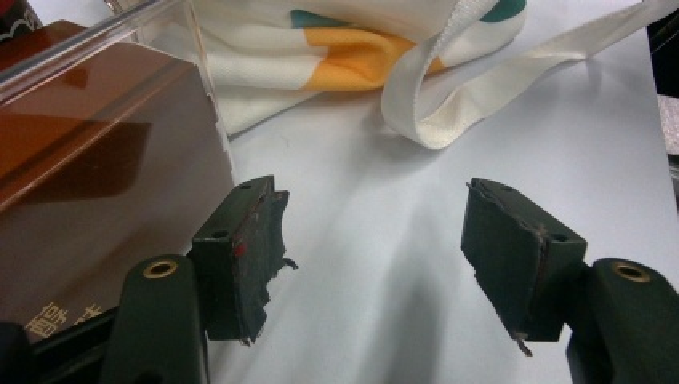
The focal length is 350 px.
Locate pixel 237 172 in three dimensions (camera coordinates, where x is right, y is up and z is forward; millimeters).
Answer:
(-43, 9, 147)

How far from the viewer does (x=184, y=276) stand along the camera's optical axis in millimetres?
62

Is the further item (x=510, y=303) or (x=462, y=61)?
(x=462, y=61)

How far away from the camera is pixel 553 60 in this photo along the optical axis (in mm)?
205

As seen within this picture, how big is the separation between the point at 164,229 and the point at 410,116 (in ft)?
0.30

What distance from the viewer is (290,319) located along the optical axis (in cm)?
11.1

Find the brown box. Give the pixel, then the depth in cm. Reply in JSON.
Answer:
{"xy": [88, 175], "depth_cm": 7.7}

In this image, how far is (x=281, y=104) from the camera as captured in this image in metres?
0.16

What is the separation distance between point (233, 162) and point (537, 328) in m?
0.12

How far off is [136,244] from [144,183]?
1.7cm

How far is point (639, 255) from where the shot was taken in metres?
0.14

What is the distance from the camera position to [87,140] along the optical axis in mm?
74

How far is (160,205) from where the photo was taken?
101 millimetres

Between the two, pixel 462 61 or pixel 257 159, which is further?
pixel 462 61

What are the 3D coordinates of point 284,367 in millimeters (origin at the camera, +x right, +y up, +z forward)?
(-16, -52, 103)

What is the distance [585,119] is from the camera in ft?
0.60

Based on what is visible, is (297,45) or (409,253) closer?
(409,253)
